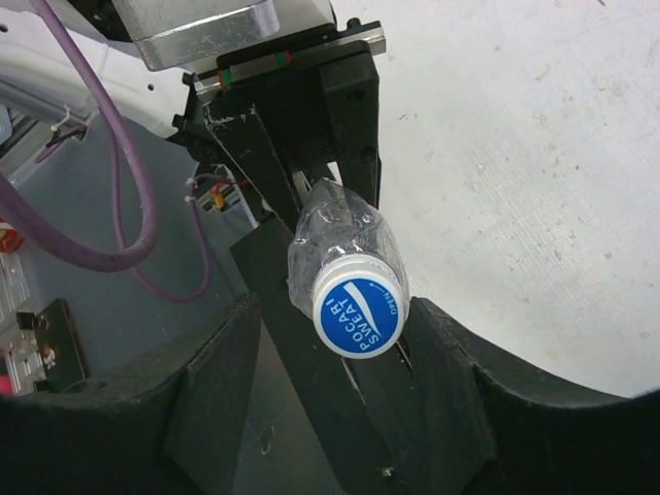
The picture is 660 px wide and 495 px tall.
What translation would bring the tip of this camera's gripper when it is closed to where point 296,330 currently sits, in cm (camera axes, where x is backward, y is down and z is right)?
(-39.2, 8.2, -4.1)

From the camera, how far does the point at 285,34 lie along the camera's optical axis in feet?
0.566

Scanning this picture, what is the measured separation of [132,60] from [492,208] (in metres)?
0.392

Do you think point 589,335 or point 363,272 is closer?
point 363,272

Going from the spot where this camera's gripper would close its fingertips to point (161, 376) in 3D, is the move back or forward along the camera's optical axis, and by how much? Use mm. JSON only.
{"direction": "back", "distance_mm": 70}

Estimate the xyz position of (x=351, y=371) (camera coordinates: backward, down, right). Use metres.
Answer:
(-0.506, 0.141, 0.024)

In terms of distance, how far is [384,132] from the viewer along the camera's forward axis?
0.542m

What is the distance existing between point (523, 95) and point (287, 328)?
37.9cm

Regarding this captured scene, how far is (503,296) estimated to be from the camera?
45.6 cm

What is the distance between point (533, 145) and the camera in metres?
0.469

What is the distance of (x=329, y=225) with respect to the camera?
0.186 metres

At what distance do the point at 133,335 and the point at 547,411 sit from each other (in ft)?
2.232

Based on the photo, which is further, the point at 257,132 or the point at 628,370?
the point at 628,370

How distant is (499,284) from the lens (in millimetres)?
460

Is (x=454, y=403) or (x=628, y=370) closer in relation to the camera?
(x=454, y=403)

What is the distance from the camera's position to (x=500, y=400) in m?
0.064

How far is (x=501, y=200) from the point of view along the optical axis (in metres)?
0.474

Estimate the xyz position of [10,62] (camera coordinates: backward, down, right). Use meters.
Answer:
(-0.385, -0.158, -0.273)

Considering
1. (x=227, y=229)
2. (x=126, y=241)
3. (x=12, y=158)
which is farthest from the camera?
(x=12, y=158)

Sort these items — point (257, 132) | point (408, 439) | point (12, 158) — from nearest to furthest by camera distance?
point (257, 132)
point (408, 439)
point (12, 158)

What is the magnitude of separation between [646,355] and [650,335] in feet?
0.060

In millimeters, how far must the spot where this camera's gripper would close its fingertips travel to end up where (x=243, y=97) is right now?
88

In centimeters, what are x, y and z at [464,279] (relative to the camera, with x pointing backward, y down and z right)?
(-47.5, 3.5, 14.4)

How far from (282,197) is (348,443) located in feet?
1.222

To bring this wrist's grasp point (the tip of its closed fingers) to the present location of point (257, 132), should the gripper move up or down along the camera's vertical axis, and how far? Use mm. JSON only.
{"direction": "up", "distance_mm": 65}

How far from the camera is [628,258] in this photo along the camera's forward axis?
41.6 centimetres

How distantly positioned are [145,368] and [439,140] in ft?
1.574
